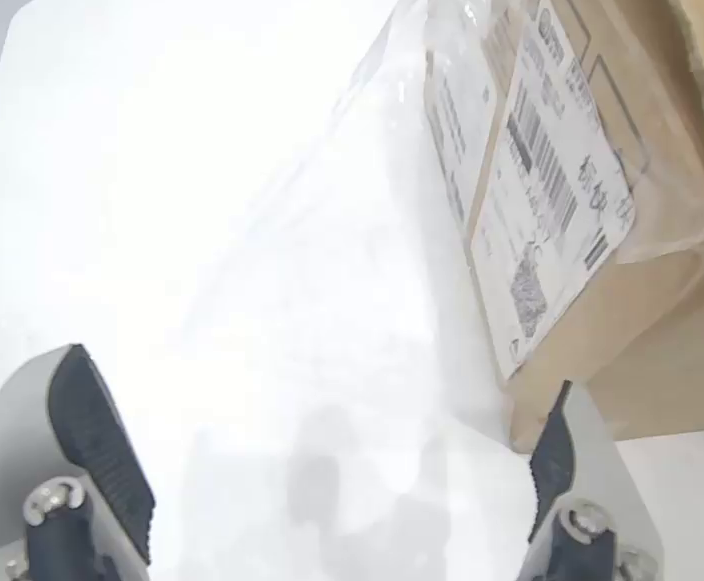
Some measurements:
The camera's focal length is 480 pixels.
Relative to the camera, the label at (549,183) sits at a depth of 5.9 inches.
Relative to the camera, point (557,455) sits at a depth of 4.0 inches.
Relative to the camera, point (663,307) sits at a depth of 3.9 inches.
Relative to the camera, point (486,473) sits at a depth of 8.3 inches.
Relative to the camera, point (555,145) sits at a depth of 5.7 inches.
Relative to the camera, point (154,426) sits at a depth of 9.2 inches.
